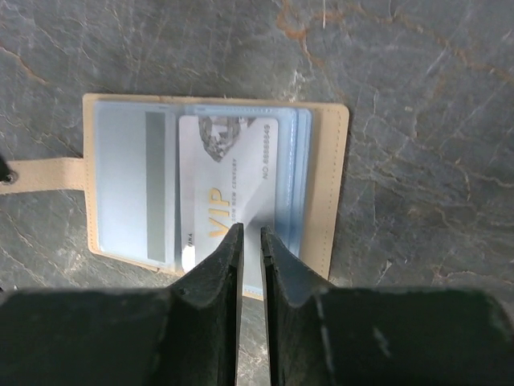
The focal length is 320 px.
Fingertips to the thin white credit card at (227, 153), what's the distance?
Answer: 1.6 inches
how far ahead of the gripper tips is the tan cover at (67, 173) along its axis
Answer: 2.5 inches
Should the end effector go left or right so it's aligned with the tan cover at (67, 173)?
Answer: left
